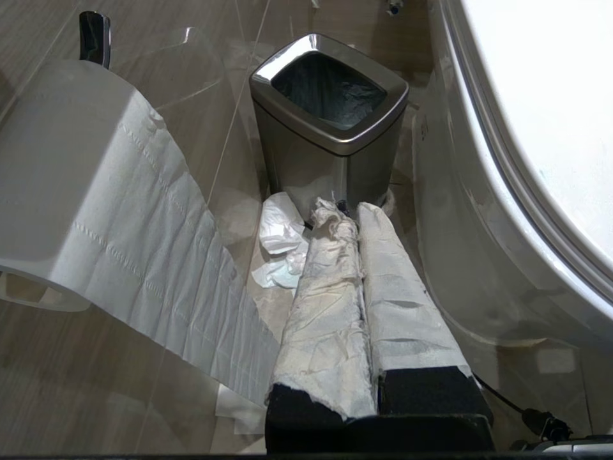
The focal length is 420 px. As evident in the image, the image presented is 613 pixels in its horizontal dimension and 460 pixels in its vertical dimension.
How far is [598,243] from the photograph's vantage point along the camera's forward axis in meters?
0.323

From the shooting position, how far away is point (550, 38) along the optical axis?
43.3 cm

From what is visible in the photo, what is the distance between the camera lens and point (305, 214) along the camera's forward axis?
825 mm

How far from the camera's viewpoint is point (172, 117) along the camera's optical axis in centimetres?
43.5

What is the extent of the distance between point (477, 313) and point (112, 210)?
651 mm

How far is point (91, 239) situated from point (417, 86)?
1.074m

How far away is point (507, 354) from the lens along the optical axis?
713 millimetres

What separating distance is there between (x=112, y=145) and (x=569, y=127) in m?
0.384

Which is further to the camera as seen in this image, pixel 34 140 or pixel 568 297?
pixel 568 297

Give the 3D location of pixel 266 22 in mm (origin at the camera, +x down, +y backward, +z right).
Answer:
(-397, -800, -75)

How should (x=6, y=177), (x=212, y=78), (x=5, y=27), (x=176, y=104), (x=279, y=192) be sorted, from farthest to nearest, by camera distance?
(x=279, y=192)
(x=212, y=78)
(x=176, y=104)
(x=5, y=27)
(x=6, y=177)

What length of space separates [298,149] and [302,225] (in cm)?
20.0

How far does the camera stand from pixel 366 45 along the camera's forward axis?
3.497 ft

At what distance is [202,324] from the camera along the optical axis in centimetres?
30.6

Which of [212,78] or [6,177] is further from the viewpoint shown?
[212,78]

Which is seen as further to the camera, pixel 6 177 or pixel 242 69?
pixel 242 69

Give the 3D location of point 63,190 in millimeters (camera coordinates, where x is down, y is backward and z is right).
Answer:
(-16, -173, -100)

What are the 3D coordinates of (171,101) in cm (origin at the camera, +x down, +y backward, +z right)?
(-13.1, -42.9, -13.8)

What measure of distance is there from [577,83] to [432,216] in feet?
1.291

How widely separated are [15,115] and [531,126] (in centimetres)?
39.5

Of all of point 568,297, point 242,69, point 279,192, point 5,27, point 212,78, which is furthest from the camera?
point 279,192

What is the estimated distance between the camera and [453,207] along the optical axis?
676mm

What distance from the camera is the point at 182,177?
0.253m
